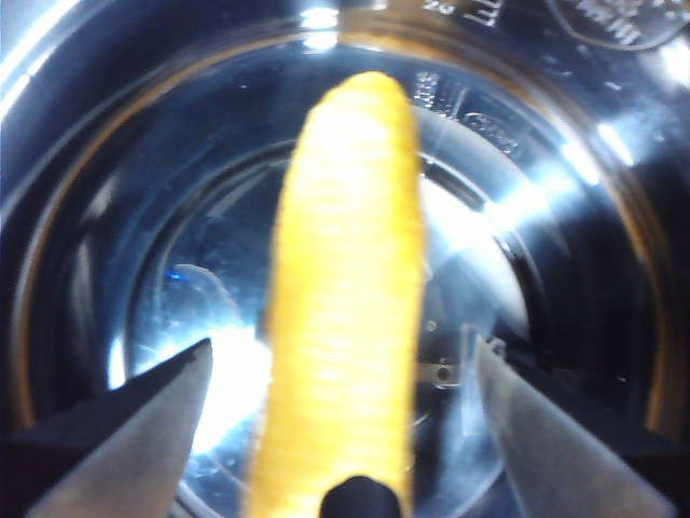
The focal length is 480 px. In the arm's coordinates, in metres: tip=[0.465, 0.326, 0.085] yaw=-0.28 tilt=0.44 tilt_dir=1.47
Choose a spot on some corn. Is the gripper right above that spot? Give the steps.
Corn: at (346, 313)
Spot straight below the gripper: (353, 351)
Error right in the image ≈ 0.001 m
Error up in the image ≈ 0.013 m
Image right, in the arm's axes = (cos(yaw), sin(yaw)) = (cos(-0.28), sin(-0.28)) = (0.961, -0.276)
Image up, in the arm's axes = (-sin(yaw), cos(yaw)) = (0.276, 0.961)
Move = error right · image right + error up · image up = 0.001 · (0.961, -0.276) + 0.013 · (0.276, 0.961) = (0.005, 0.012) m
New position = tip + move = (0.465, 0.326) + (0.005, 0.012) = (0.470, 0.338) m
Length of the move = √(0.005² + 0.012²) = 0.013 m
Lined up (within 0.02 m)? 0.013 < 0.02, so yes
